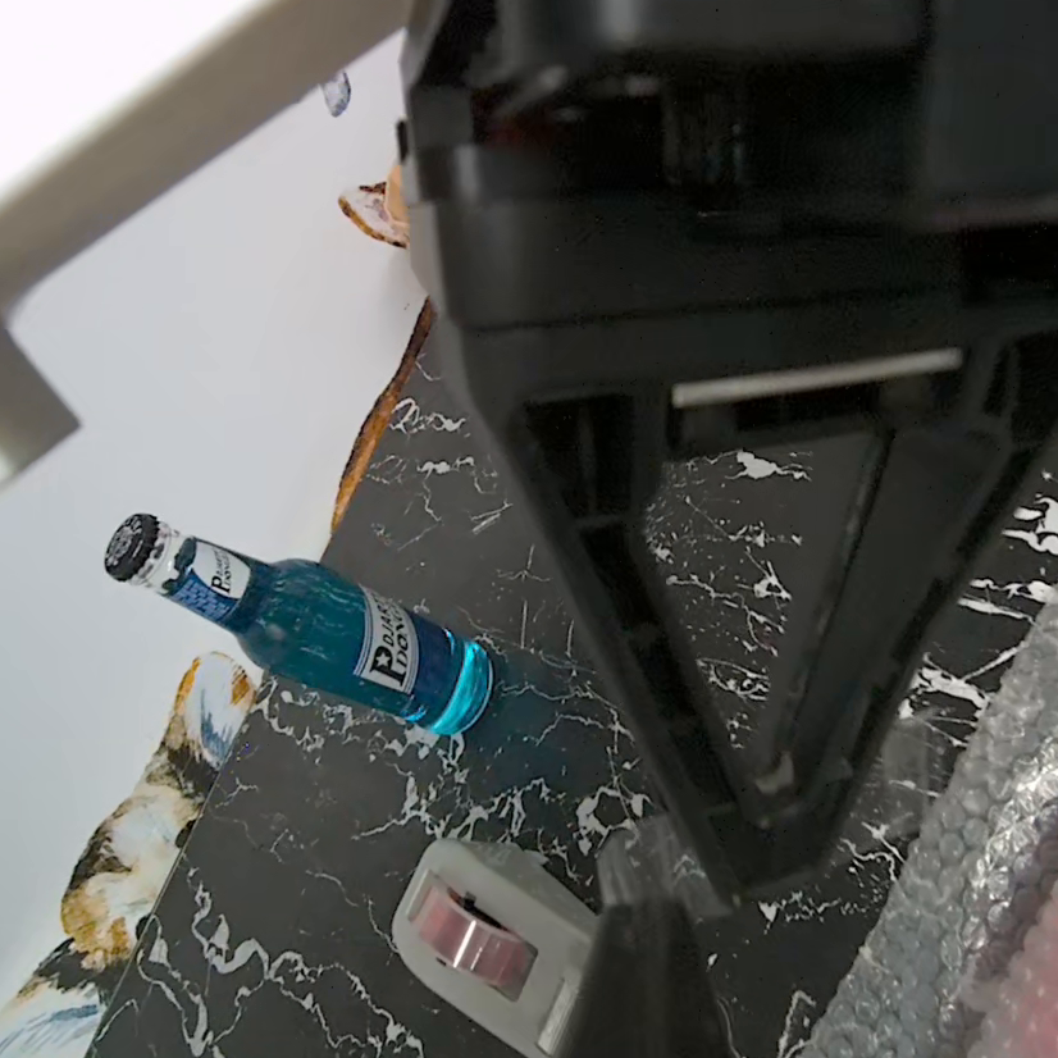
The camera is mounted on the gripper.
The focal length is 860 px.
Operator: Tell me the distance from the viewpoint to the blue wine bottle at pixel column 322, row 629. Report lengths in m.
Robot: 0.412
